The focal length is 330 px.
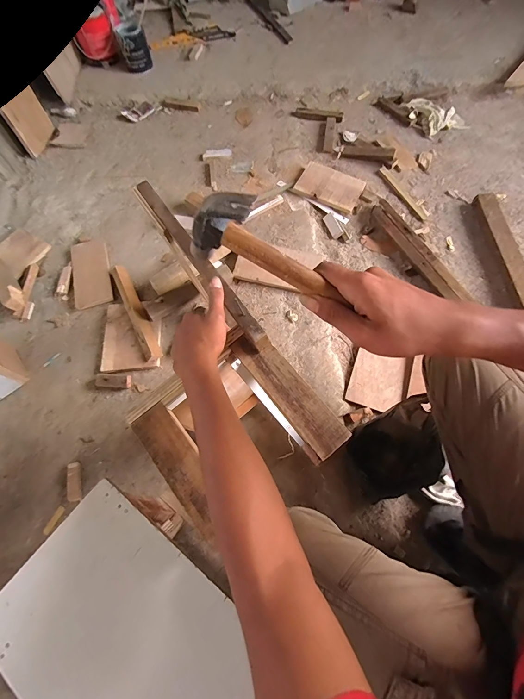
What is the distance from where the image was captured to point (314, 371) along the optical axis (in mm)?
833

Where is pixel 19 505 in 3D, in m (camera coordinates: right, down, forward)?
(-0.501, 0.321, 0.691)

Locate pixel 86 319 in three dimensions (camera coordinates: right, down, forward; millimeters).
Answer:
(-474, -81, 907)

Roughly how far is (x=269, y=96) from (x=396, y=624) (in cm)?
154.9

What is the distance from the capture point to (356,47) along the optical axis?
1310mm

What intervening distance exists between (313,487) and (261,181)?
947mm

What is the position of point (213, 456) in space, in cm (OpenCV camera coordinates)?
(-4.9, 10.7, 33.6)

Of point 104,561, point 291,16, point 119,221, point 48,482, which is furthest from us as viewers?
point 291,16

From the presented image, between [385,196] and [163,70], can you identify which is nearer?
[385,196]

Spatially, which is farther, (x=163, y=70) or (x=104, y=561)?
(x=163, y=70)

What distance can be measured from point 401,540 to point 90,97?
5.782 ft

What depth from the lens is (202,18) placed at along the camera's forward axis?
147.9 cm

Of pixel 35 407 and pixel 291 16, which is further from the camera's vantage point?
pixel 291 16

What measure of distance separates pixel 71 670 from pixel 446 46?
2023mm

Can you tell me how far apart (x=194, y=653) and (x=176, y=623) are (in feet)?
0.126

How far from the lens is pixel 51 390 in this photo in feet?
2.740

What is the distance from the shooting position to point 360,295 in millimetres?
287

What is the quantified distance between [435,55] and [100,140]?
4.277ft

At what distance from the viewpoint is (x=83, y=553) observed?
0.445 m

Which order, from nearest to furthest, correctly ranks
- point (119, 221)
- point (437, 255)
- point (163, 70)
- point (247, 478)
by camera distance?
point (247, 478) < point (437, 255) < point (119, 221) < point (163, 70)

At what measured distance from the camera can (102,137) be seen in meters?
1.232

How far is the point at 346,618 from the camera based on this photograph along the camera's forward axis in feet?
1.113

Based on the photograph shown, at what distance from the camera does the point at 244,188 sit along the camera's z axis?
3.571ft
